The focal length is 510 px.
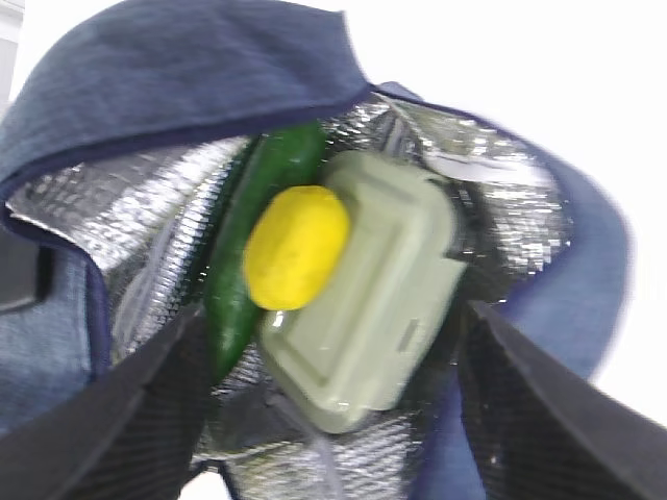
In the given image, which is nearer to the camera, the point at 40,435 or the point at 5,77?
the point at 40,435

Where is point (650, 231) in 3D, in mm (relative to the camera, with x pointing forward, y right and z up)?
(261, 159, 0)

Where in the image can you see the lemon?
(296, 248)

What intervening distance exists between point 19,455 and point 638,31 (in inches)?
12.29

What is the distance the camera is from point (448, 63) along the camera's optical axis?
32.2 centimetres

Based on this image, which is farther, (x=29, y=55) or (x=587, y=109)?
(x=29, y=55)

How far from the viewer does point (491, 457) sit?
3.94 inches

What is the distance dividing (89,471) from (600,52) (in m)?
0.301

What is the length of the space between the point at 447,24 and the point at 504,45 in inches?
1.60

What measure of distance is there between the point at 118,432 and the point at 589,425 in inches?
2.59

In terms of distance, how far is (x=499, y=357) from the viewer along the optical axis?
0.309 ft

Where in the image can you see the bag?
(155, 83)

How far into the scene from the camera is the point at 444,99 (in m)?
0.322

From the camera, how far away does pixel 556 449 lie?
2.88 inches

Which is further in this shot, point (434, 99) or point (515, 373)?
point (434, 99)

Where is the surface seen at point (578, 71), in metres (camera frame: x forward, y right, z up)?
(0.282, 0.133, 0.087)

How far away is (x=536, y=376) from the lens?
3.38 inches

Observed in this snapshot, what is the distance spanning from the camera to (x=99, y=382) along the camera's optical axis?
0.084 m

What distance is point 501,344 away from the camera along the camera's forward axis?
3.77 inches
